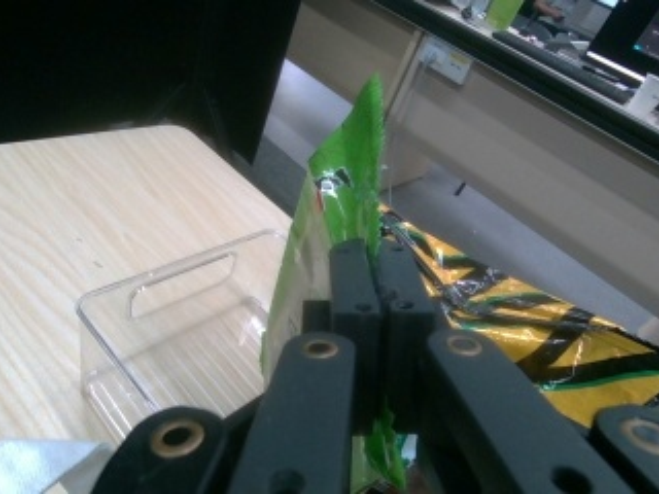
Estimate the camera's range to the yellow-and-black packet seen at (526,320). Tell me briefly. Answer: Around 18.2 cm.
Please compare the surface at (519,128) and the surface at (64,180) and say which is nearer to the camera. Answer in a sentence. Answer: Pretty sure it's the surface at (64,180).
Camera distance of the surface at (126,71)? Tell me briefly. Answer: 122.5 cm, roughly.
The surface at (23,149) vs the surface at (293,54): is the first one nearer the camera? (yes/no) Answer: Yes.
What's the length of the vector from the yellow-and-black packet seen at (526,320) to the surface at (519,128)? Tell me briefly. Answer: Around 137.0 cm.
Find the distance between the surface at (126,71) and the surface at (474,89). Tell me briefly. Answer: Close to 104.7 cm.
